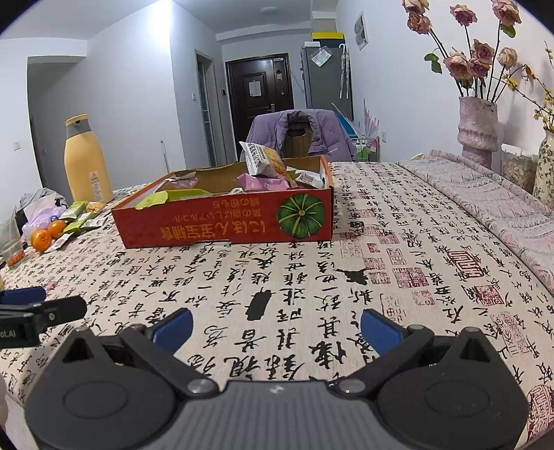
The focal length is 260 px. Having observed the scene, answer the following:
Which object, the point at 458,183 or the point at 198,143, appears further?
the point at 198,143

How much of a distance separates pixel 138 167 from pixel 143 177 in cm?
15.6

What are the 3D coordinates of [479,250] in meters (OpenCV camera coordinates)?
(0.266, 0.000, 0.265)

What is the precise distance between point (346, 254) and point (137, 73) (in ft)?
10.706

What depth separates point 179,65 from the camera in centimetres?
231.6

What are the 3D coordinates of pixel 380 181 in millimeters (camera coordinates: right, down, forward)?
(233, -156, 543)

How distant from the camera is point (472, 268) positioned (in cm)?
23.5

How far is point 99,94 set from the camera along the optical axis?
222.2 centimetres

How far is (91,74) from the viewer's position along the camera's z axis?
6.774 ft

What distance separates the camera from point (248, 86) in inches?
159.27

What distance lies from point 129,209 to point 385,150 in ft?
6.247

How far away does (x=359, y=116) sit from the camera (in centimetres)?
241.3

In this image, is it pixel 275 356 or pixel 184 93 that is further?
pixel 184 93

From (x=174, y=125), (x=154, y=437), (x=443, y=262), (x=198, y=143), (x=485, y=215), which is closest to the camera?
(x=154, y=437)

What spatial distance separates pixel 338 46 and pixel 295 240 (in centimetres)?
324.6

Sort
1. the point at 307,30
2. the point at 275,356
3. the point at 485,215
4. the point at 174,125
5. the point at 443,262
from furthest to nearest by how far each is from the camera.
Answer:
the point at 307,30
the point at 174,125
the point at 485,215
the point at 443,262
the point at 275,356

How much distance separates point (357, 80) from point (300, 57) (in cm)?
226.3

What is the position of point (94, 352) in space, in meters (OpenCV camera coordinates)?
(-0.057, 0.032, 0.060)

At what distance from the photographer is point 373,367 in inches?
2.49

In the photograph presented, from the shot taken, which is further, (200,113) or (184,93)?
(200,113)

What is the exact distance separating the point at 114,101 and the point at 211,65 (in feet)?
5.942

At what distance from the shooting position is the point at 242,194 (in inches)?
11.82

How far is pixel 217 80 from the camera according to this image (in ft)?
11.832
